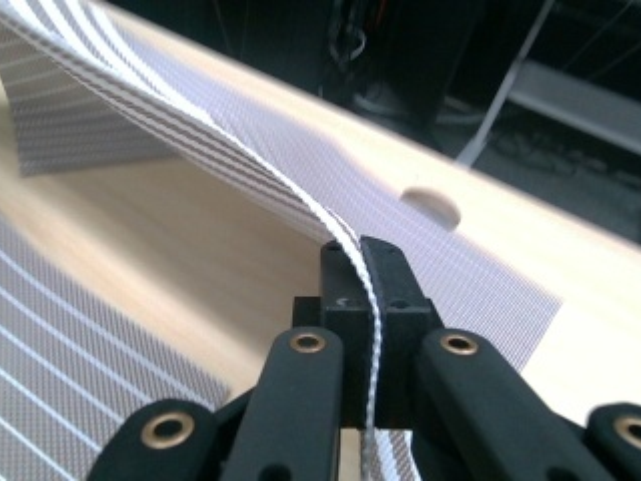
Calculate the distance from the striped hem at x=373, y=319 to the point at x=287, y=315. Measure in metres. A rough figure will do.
0.17 metres.

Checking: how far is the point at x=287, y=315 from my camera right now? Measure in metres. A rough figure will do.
0.24 metres.

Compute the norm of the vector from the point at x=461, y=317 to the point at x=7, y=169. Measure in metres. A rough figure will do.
0.31 metres.

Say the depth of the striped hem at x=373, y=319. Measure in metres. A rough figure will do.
0.08 metres.

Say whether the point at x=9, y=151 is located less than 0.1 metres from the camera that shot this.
No.

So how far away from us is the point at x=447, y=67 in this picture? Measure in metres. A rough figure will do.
1.55 metres.

